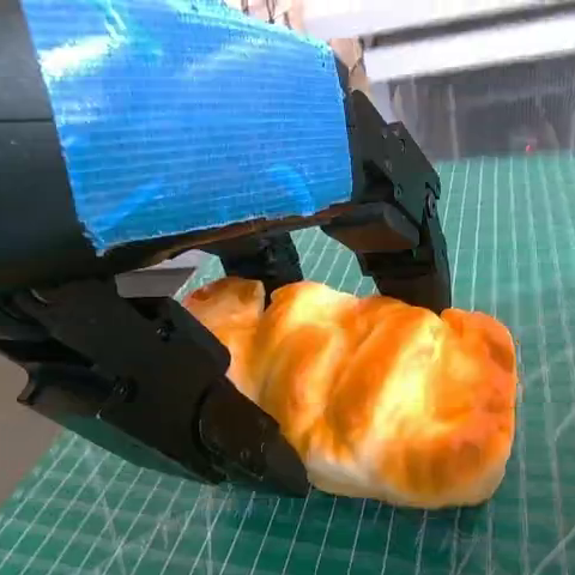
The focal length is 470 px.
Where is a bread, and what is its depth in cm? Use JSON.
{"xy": [379, 400], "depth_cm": 12.2}
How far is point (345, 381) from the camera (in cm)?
12.7
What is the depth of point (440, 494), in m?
0.119
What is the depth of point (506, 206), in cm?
27.6
